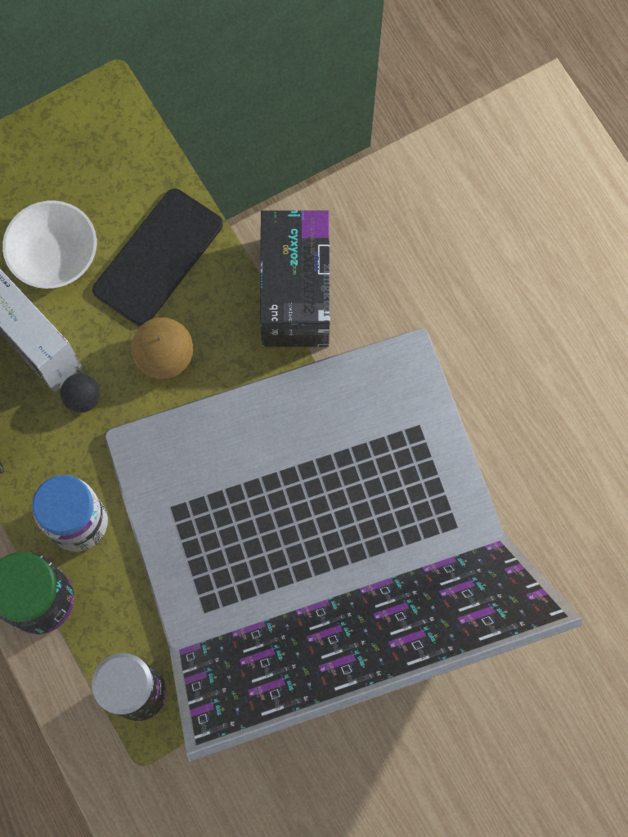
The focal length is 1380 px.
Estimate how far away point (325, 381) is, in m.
1.405
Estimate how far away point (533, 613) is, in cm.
119.1
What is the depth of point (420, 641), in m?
1.202
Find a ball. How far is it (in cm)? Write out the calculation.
Location: (80, 393)
Opposite edges: (60, 393), (100, 393)
Apparent size = 100 - 60 = 40 px
Real size ≈ 3.9 cm
Distance from the camera = focal length × real size / apparent size = 1380 × 3.9 / 40 = 134.6 cm
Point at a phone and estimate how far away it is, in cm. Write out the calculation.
Location: (158, 257)
Opposite edges: (116, 310), (199, 202)
Apparent size = √((199 - 116)² + (310 - 202)²) = 136 px
Real size ≈ 14.6 cm
Distance from the camera = focal length × real size / apparent size = 1380 × 14.6 / 136 = 148.1 cm
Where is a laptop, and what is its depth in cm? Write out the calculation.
Location: (322, 542)
Opposite edges: (152, 593), (483, 479)
Apparent size = √((483 - 152)² + (593 - 479)²) = 350 px
Real size ≈ 34.6 cm
Distance from the camera = focal length × real size / apparent size = 1380 × 34.6 / 350 = 136.4 cm
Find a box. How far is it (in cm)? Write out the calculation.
Location: (294, 278)
Opposite edges: (294, 210), (294, 346)
Apparent size = 346 - 210 = 136 px
Real size ≈ 13.7 cm
Distance from the camera = focal length × real size / apparent size = 1380 × 13.7 / 136 = 139.0 cm
